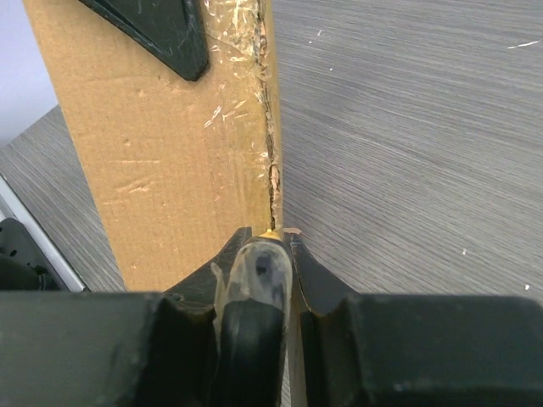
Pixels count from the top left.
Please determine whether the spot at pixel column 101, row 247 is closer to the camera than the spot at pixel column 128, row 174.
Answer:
No.
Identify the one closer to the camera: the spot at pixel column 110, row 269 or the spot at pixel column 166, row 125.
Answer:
The spot at pixel column 166, row 125.
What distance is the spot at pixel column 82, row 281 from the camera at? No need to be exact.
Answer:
10in.
